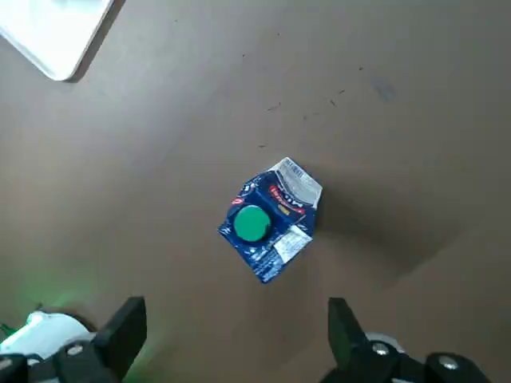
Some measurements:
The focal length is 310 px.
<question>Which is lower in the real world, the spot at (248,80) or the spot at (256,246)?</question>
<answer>spot at (248,80)</answer>
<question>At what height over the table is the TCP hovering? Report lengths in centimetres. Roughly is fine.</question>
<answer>32</answer>
